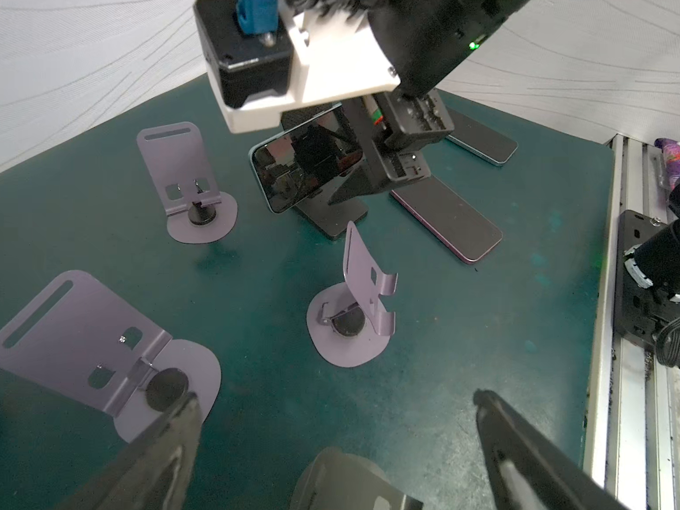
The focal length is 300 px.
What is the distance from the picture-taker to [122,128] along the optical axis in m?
0.460

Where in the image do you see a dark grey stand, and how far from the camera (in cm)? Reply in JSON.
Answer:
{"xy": [345, 482], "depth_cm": 16.3}

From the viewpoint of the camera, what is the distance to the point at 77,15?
392 mm

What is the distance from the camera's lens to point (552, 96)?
541 mm

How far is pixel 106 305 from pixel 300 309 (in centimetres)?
16.4

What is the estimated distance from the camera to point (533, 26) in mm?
490

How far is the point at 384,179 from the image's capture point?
0.170 metres

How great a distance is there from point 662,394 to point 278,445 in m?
0.357

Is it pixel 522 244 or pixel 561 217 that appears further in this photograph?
pixel 561 217

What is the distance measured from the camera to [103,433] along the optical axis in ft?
0.803

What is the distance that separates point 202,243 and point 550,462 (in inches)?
14.03

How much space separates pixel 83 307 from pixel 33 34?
1.376 ft

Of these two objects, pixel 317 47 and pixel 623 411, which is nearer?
pixel 317 47

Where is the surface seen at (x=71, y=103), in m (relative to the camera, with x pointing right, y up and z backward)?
(-0.407, 0.216, -0.434)

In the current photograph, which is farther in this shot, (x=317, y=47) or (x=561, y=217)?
(x=561, y=217)

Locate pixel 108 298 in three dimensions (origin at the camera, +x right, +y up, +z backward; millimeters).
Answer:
(-156, -27, -199)

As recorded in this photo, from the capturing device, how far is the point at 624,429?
0.270m

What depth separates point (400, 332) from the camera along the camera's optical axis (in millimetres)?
307
